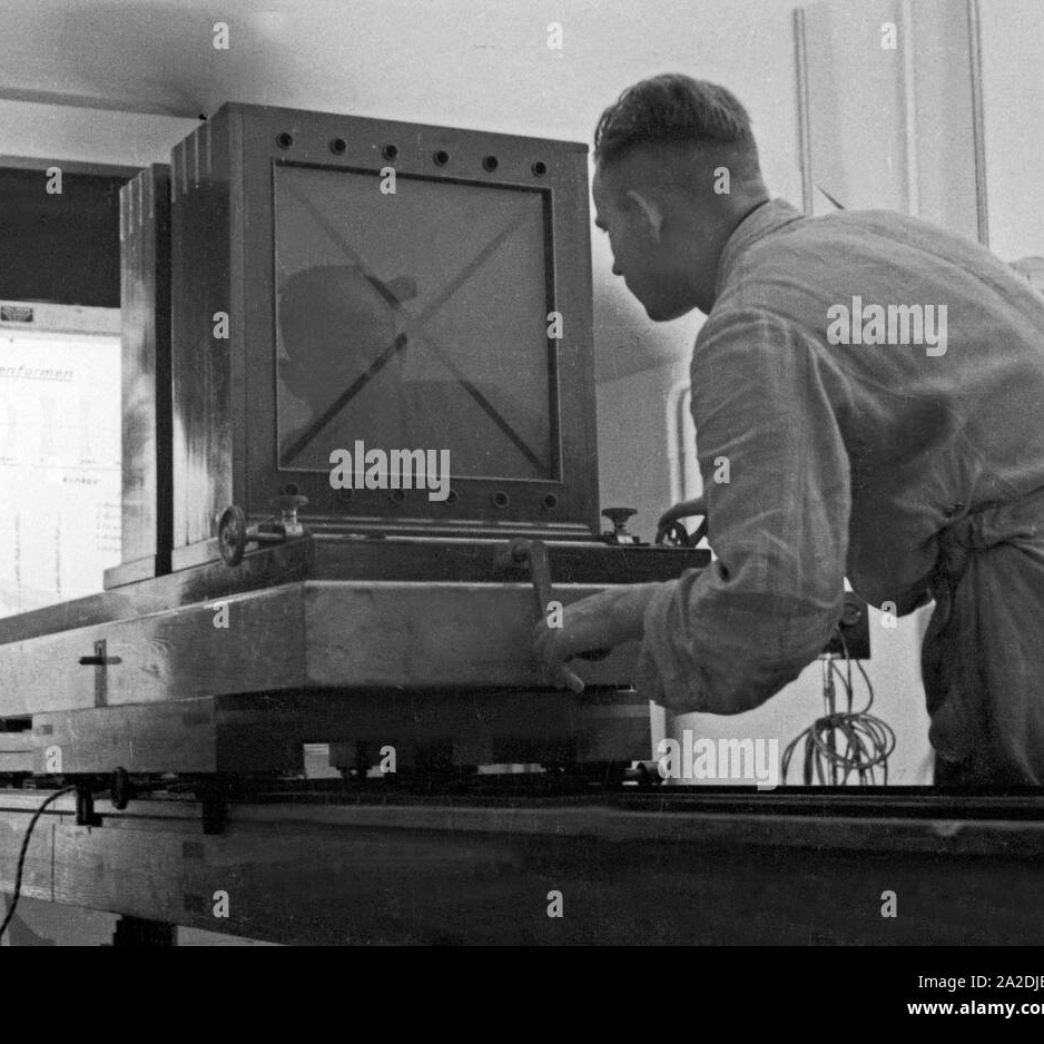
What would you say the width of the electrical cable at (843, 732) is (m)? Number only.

0.12

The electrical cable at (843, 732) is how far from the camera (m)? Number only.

3.43

